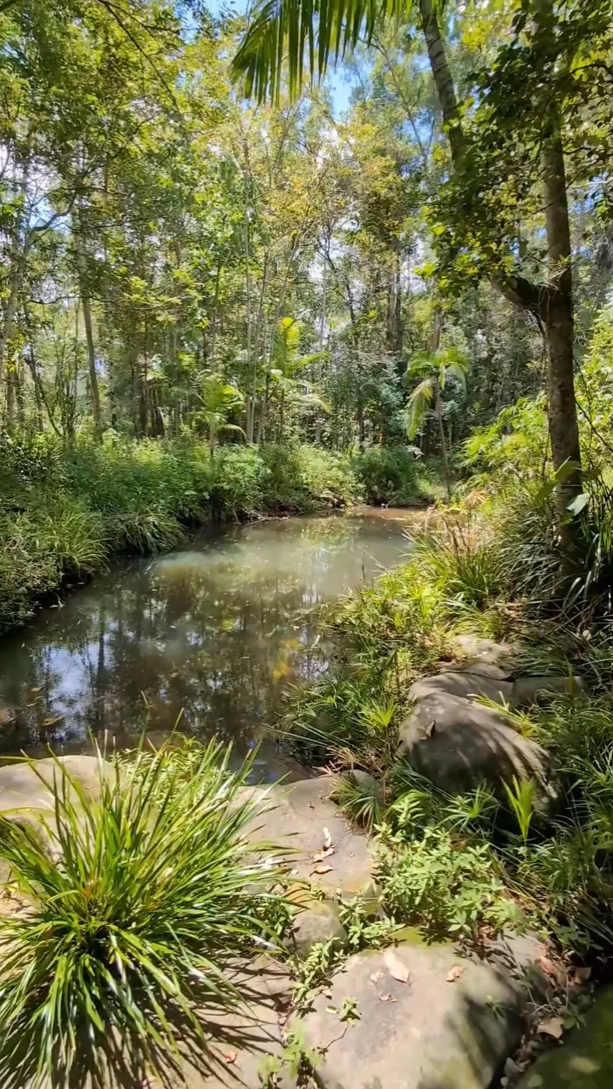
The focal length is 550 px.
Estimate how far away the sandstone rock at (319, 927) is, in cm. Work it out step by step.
Opposite edges: (294, 936), (338, 913)
True size ≈ 17.6 cm
Apparent size = √((338 − 294)² + (936 − 913)²) = 50 px
Depth = focal length × true size / apparent size = 550 × 17.6 / 50 = 193.6 cm
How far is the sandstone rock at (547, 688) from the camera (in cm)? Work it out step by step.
Opposite edges: (511, 693), (585, 687)
True size ≈ 39.4 cm
Apparent size = √((585 − 511)² + (693 − 687)²) = 74 px
Depth = focal length × true size / apparent size = 550 × 39.4 / 74 = 292.8 cm
